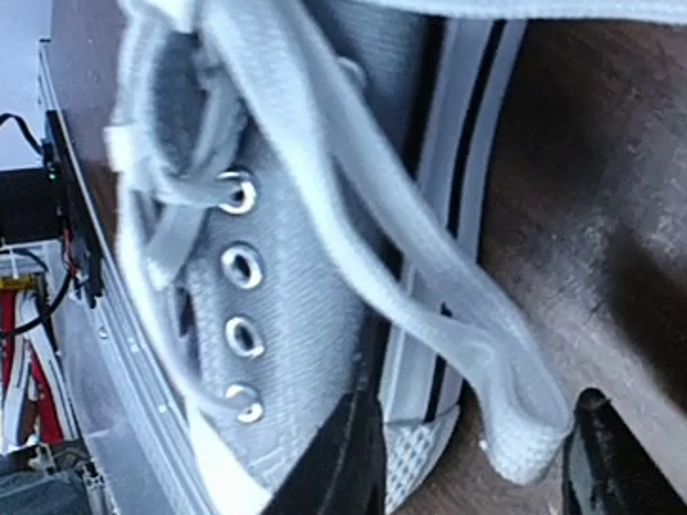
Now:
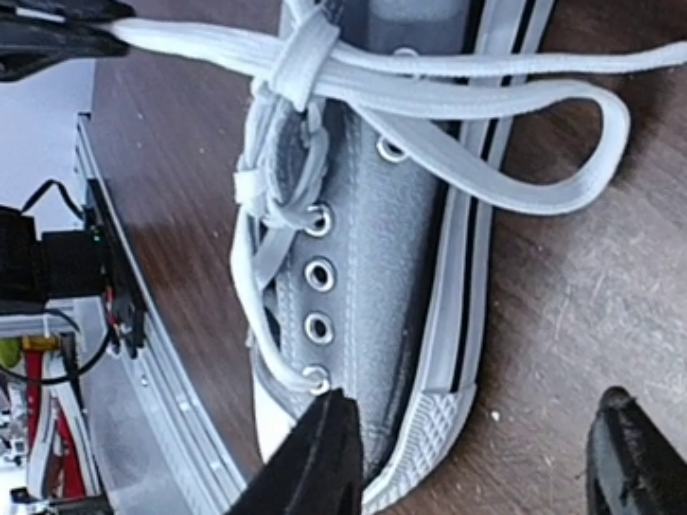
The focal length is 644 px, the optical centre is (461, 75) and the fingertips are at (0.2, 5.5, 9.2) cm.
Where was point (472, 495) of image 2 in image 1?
out of view
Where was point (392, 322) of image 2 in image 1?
[338, 345]
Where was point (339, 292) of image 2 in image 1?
[268, 294]
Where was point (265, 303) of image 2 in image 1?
[177, 298]
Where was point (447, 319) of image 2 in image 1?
[419, 333]
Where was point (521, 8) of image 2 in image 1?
out of view
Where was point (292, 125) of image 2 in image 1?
[176, 57]
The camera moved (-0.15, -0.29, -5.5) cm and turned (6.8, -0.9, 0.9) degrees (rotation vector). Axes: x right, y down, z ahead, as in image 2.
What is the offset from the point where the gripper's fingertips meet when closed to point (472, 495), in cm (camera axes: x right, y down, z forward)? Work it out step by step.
In image 1: out of view, so can't triangulate
Estimated depth ≈ 17.8 cm
Right of the camera ≈ 0.3 cm
Down from the camera ≈ 13.6 cm
Offset = (right, down, depth) - fingertips = (0.3, 13.6, 17.8) - (0.2, 5.5, 9.2) = (0.1, 8.1, 8.6) cm
Is that point where the fingertips would close? no
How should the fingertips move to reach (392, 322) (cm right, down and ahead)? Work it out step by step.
In image 1: (338, 345)
Lens distortion: significant, but it mostly cancels in the depth
With the camera's turn undone = (338, 345) rotated by (-6.8, 0.9, -0.9) degrees = (347, 441)
Parallax in y = 441 - 322 = 119 px
Pixels from centre = 441 - 75 = 366 px
Depth = (focal length * move down - pixels from centre * move ahead) / parallax = (644 * (-0.29) - 366 * (-5.5)) / 119 = (-186.76 - (-2013)) / 119 = 1826.24 / 119 = 15.3 cm
Right of the camera ≈ -1.7 cm
Down from the camera ≈ 6.2 cm
Offset = (right, down, depth) - fingertips = (-1.7, 6.2, 15.3) - (0.2, 5.5, 9.2) = (-1.9, 0.7, 6.1) cm
Is that point where the fingertips would close? no
